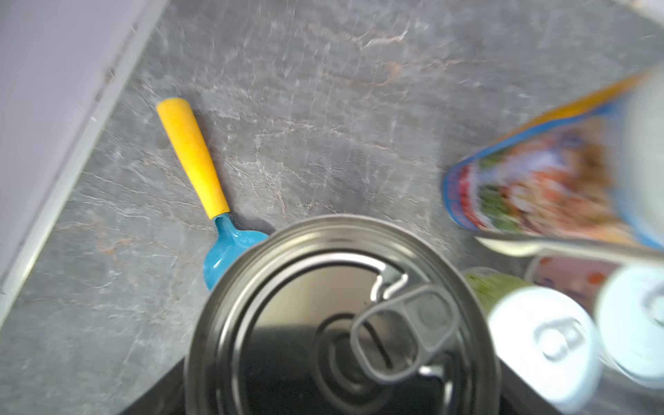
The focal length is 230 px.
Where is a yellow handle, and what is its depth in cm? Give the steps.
Pixel: (174, 110)
Edges: (181, 162), (208, 150)
Apparent size = sqrt((208 - 181)^2 + (162 - 150)^2) = 30 px
True size: about 2.4 cm
Distance from the camera = focal length * true size / apparent size = 230 * 2.4 / 30 = 18.4 cm
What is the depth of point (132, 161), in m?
0.22
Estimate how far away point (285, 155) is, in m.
0.22
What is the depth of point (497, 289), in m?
0.16
